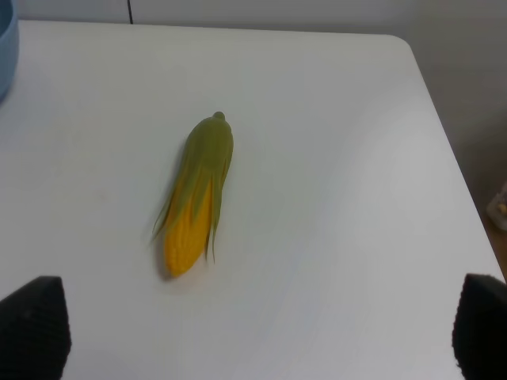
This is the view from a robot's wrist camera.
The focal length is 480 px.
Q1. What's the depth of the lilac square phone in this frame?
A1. There isn't a lilac square phone in this view.

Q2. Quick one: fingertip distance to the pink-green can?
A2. There isn't a pink-green can in this view.

